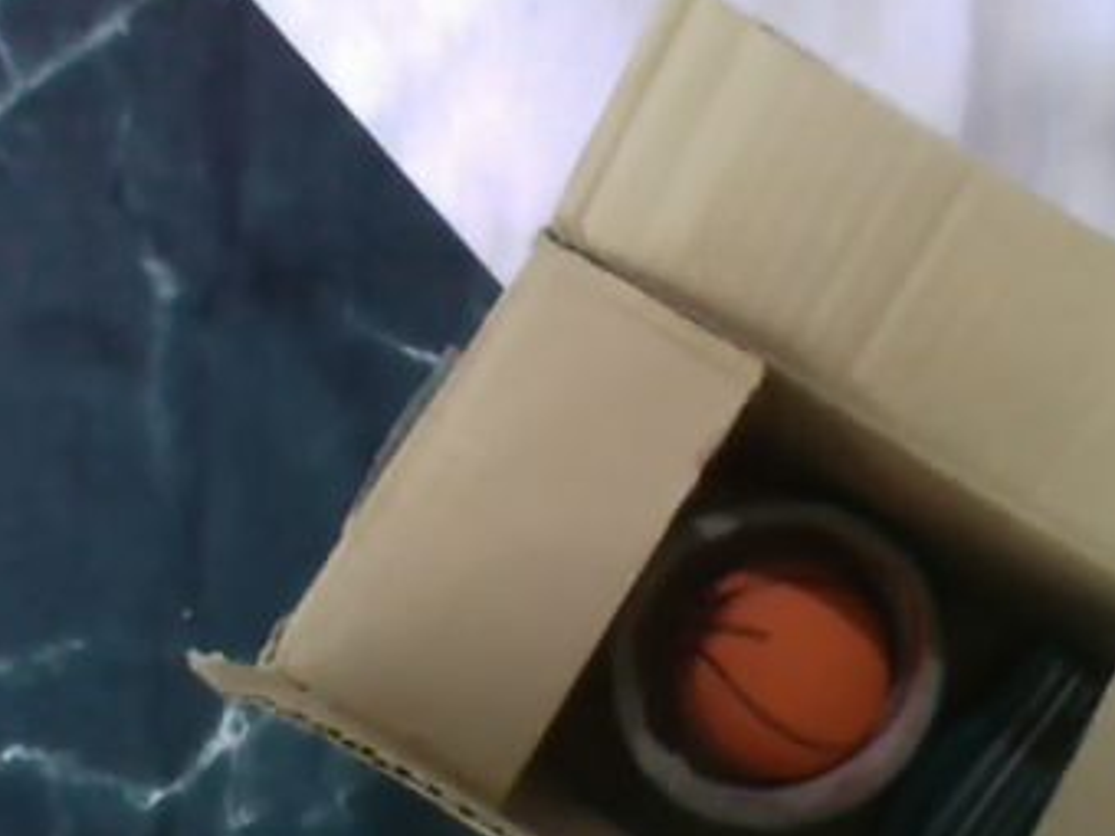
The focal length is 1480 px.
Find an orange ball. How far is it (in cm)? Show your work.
Location: (785, 670)
Endpoints: (785, 565), (785, 781)
Apparent size = 781 - 565 = 216 px
True size ~ 5.7 cm
Depth = focal length * true size / apparent size = 1480 * 5.7 / 216 = 39.1 cm
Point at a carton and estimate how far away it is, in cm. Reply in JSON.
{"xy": [808, 299], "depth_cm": 29.3}
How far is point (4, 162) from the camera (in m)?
0.448
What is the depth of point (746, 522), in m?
0.374
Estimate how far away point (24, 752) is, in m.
0.440
